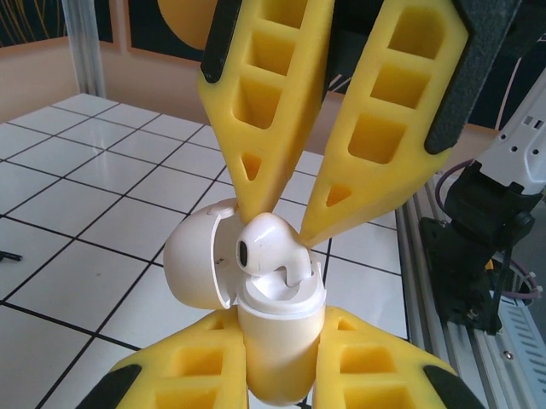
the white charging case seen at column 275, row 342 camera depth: 2.8 inches
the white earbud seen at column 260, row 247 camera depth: 3.0 inches
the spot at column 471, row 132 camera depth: 26.1 inches
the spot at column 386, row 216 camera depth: 21.5 inches
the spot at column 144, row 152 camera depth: 23.2 inches
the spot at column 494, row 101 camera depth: 24.5 inches
